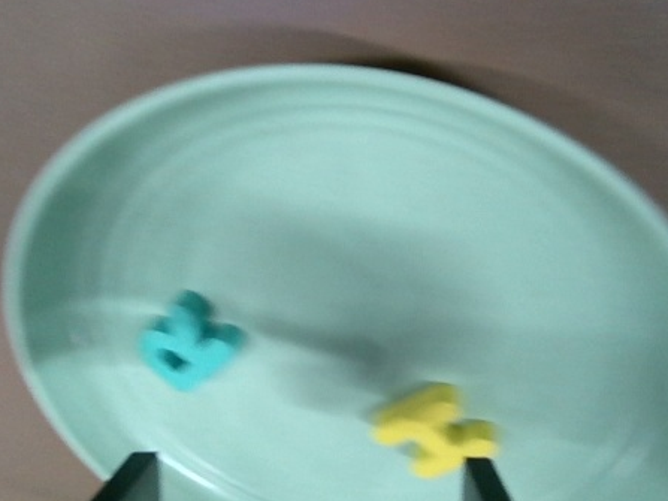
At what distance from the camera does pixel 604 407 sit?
0.17m

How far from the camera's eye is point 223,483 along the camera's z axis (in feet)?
0.73

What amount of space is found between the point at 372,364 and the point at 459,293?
0.126 ft

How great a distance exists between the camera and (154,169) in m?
0.16

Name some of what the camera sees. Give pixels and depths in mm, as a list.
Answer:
- yellow letter (432, 431): 178 mm
- teal letter (192, 341): 183 mm
- pale mint green plate (387, 193): 150 mm

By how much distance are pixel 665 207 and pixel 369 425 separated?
11.4 cm

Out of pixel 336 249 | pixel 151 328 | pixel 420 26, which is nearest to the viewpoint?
pixel 420 26

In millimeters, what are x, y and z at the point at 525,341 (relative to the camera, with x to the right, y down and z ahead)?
(56, 27, 167)

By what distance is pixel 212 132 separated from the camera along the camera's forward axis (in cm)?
15.0

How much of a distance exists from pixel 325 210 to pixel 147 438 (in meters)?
0.12

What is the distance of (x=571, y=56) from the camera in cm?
12.8

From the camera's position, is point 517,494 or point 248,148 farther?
point 517,494

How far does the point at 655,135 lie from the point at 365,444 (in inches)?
5.26

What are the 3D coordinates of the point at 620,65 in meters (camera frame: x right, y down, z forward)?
(0.063, -0.041, 0.127)

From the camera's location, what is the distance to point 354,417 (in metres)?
0.20

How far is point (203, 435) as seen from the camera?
8.48 inches

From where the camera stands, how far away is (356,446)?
7.95 inches

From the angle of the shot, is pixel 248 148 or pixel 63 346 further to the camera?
pixel 63 346
